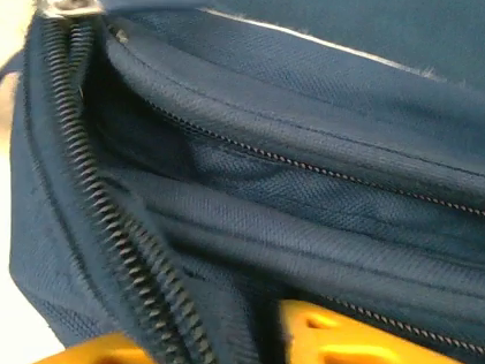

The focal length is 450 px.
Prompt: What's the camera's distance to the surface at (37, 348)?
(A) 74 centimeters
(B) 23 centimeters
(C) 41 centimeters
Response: B

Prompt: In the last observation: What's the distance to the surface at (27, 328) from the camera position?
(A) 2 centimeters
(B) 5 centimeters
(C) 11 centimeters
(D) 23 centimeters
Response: D

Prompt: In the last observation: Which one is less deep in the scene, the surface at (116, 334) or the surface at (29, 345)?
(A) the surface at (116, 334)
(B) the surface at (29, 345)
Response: A

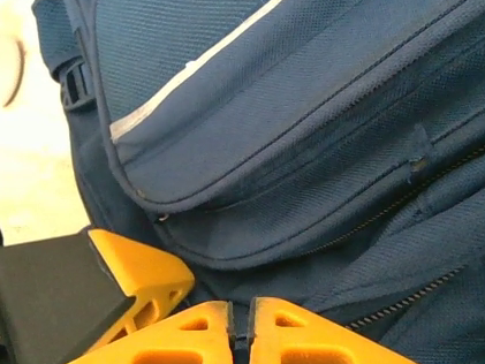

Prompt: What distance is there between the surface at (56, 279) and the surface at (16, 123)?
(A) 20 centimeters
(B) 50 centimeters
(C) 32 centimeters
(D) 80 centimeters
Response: C

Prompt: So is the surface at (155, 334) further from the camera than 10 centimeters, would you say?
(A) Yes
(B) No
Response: B

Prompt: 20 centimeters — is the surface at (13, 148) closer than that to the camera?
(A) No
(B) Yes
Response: A

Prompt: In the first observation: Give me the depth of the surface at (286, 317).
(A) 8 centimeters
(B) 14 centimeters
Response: A

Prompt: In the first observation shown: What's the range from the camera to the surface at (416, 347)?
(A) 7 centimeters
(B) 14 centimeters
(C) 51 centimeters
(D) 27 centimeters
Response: A

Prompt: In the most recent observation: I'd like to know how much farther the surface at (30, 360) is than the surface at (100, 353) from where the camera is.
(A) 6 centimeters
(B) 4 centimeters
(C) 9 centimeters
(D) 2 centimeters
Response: A

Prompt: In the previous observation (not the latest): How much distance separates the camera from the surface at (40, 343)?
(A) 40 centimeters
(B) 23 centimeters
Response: B

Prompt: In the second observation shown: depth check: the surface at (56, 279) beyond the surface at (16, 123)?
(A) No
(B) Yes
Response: A

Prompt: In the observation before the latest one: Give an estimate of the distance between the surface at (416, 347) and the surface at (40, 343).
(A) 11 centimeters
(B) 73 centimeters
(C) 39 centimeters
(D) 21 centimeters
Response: D

